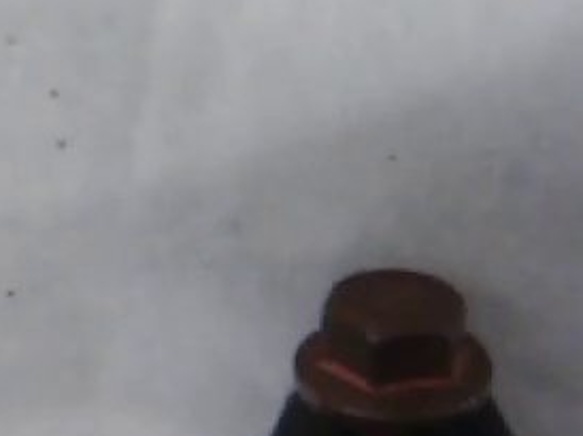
quick q: the surface at <358, 26> under 0.08 m from the cam? no
quick q: the surface at <79, 300> under 0.3 m from the cam? yes
quick q: the surface at <150, 313> under 0.06 m from the cam? no
quick q: the surface at <7, 235> under 0.19 m from the cam? yes
quick q: the surface at <298, 286> under 0.26 m from the cam? yes
quick q: the surface at <273, 211> under 0.16 m from the cam? yes
How far away does the surface at <543, 73> sit from the point where this was shot? (in m) 0.115 m
The surface at <298, 286> to the surface at <273, 211>, how far? (in m) 0.010 m
